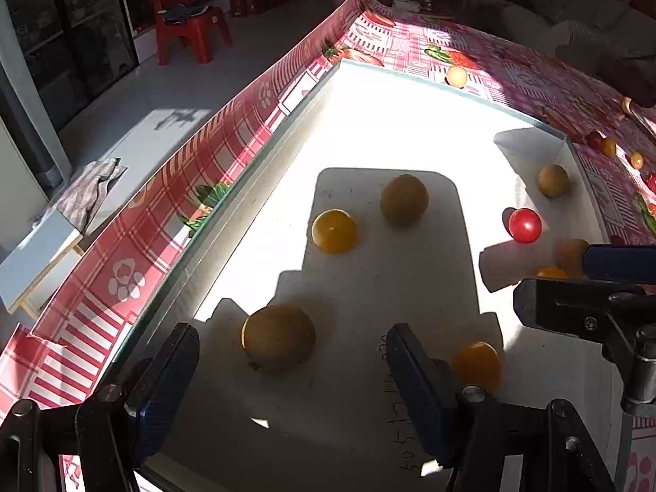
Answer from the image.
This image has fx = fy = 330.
Prompt: If this photo were mirrored left-to-right, would the brown fruit at (552, 180) then appear to the left of the pale round fruit at (278, 338)?
1. no
2. yes
Response: 2

Prompt: Imagine a barrier running down the right edge of the frame. Which would be nearer to it sideways, the pale round fruit at (278, 338) or the brown fruit at (552, 180)?
1. the pale round fruit
2. the brown fruit
Response: 2

Prompt: In standard image coordinates, where y grows downward, which of the brown fruit at (552, 180) or the pale round fruit at (278, 338) has the larger y value?
1. the pale round fruit
2. the brown fruit
Response: 1

Prompt: In OpenGL-style texture coordinates with v = 0 at the bottom of the image, which has the smaller v, the pale round fruit at (278, 338) or the brown fruit at (552, 180)?
1. the brown fruit
2. the pale round fruit
Response: 2

Prompt: Moving sideways, through which edge could the red tomato at (525, 225) leave the frame only after the longer trip: left or right?
1. right
2. left
Response: 2

